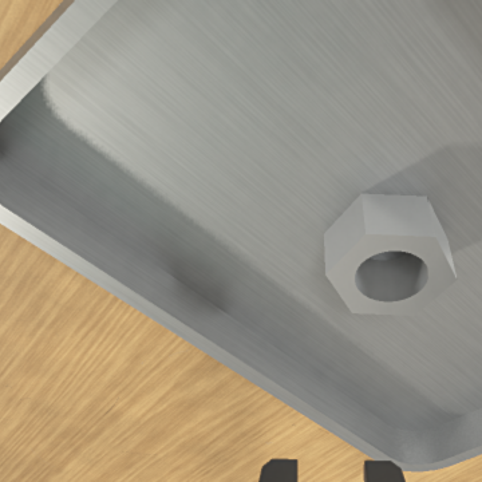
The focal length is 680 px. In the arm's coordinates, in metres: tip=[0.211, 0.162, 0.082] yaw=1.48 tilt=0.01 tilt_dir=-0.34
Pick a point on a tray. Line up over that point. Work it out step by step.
Tray: pixel (316, 117)
Where the gripper would land: (318, 140)
Offset right in the picture ≈ -0.001 m
Offset up in the picture ≈ 0.008 m
Picture right, in the arm's axes = (cos(yaw), sin(yaw)) = (cos(1.48), sin(1.48)) = (0.091, 0.996)
Picture up, in the arm's axes = (-sin(yaw), cos(yaw)) = (-0.996, 0.091)
Move = offset right × picture right + offset up × picture up = -0.001 × (0.091, 0.996) + 0.008 × (-0.996, 0.091) = (-0.008, 0.000) m
Goal = tip + move = (0.211, 0.162) + (-0.008, 0.000) = (0.203, 0.162) m
Length of the move = √((-0.008)² + 0.000²) = 0.008 m
Lined up before moving (within 0.02 m)? 0.008 < 0.02, so yes
